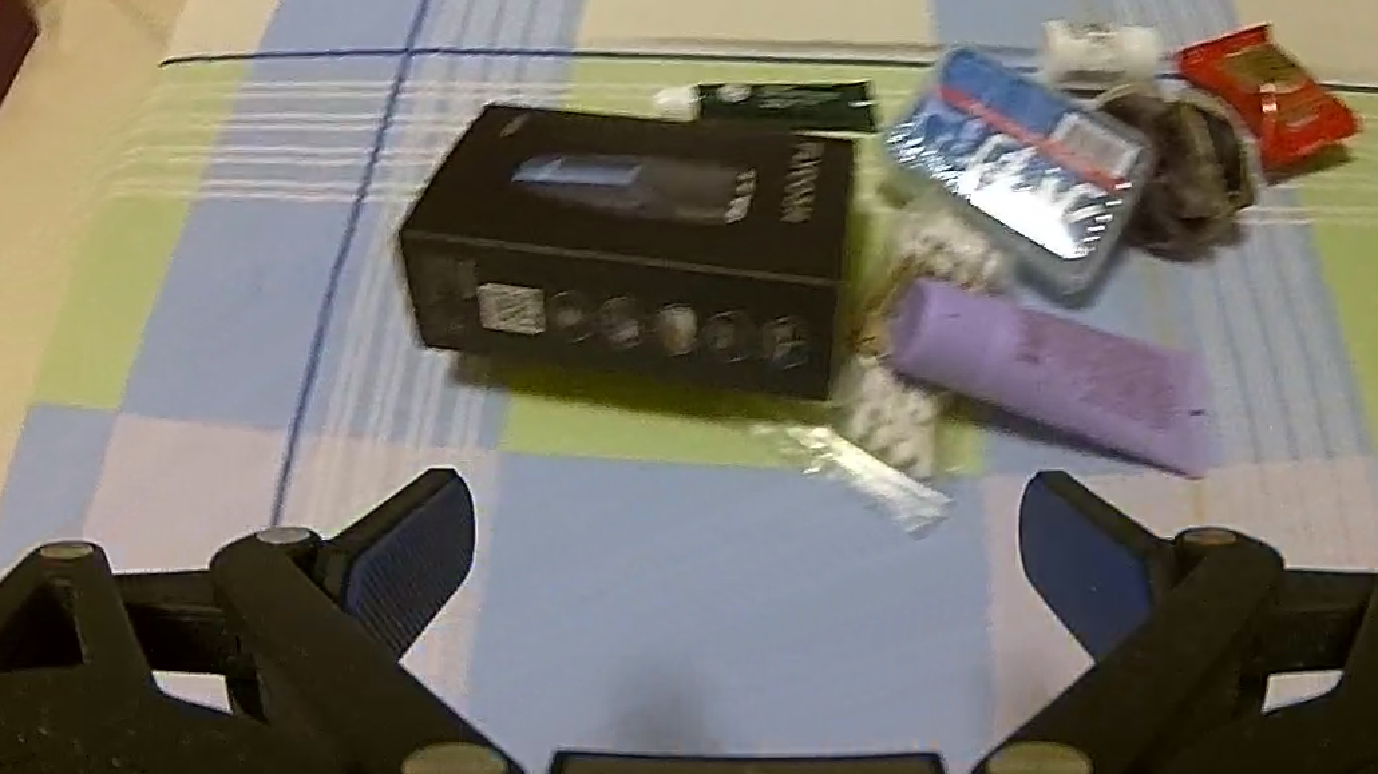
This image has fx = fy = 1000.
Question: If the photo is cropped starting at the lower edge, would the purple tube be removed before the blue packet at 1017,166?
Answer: Yes.

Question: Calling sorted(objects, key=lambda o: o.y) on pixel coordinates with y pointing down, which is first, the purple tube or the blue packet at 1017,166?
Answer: The blue packet.

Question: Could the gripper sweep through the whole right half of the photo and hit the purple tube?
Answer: Yes.

